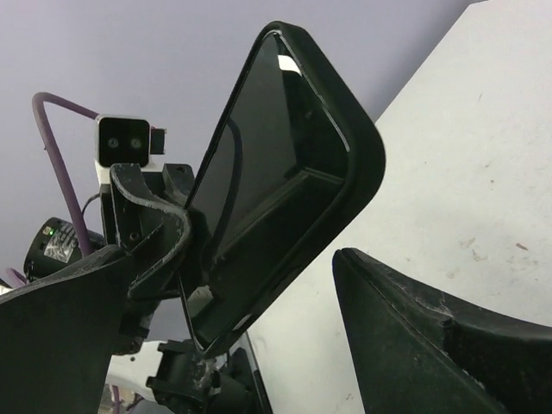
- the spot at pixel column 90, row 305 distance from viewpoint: 10.3 centimeters
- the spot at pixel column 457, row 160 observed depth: 51.4 centimeters
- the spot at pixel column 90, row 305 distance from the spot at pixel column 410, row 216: 47.9 centimeters
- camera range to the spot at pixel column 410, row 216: 52.1 centimeters
